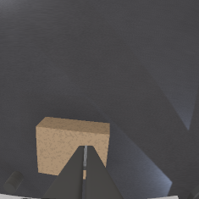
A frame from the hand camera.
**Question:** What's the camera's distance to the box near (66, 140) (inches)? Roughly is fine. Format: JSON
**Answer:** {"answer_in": 10}

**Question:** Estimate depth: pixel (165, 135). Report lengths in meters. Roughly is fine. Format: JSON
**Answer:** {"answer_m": 0.29}

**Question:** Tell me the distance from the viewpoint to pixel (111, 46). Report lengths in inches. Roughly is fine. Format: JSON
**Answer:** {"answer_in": 10}

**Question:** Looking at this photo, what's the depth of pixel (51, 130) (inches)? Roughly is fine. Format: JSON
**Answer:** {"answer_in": 10}

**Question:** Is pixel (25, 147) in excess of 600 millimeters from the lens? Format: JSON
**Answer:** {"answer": false}

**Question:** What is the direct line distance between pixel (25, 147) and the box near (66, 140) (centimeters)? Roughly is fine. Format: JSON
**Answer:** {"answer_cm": 11}

